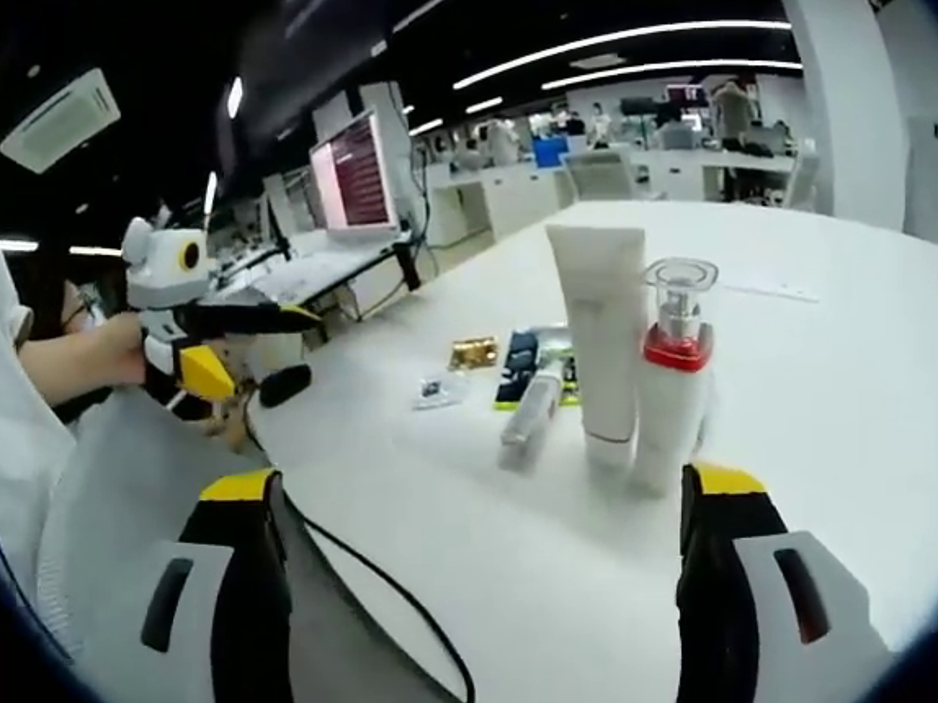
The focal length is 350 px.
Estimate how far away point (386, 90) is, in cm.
407.4
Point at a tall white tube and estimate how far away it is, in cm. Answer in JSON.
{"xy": [597, 260], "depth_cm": 18.4}
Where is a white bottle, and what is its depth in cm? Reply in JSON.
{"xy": [674, 376], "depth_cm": 16.5}
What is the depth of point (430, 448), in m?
0.323
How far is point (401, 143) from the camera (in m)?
4.311
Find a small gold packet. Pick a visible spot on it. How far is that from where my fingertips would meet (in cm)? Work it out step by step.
Where the fingertips would meet: pixel (509, 462), depth ≈ 12.8 cm
Small gold packet: pixel (474, 352), depth ≈ 45.8 cm
Ahead = object depth - fingertip depth = 45.8 - 12.8 = 33.0 cm
Right of the fingertips ≈ -1.9 cm
Down from the fingertips ≈ -1.3 cm
Straight-line distance = sqrt(ahead^2 + right^2 + down^2) = sqrt(33.0^2 + (-1.9)^2 + (-1.3)^2) = 33.1 cm
